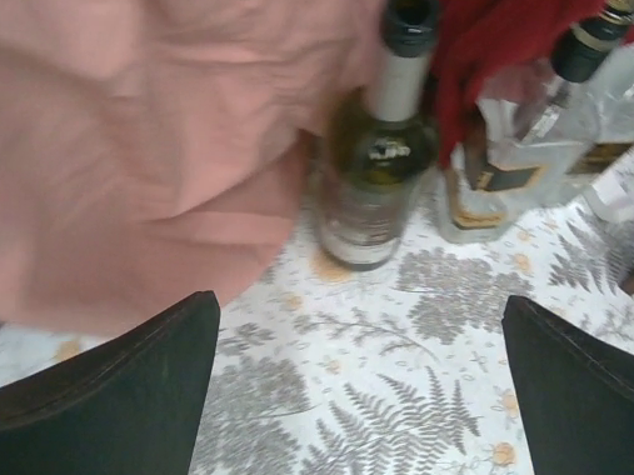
farther from lens, the red garment at (x=527, y=6) or the dark green wine bottle at (x=375, y=169): dark green wine bottle
camera-to-point (x=36, y=133) distance (mm): 239
point (x=265, y=96) range from camera (mm): 348
farther item, the hanging pink garment at (x=64, y=118) vs point (x=460, y=196): point (x=460, y=196)
the hanging pink garment at (x=64, y=118) ↔ the red garment at (x=527, y=6) distance (mm): 224
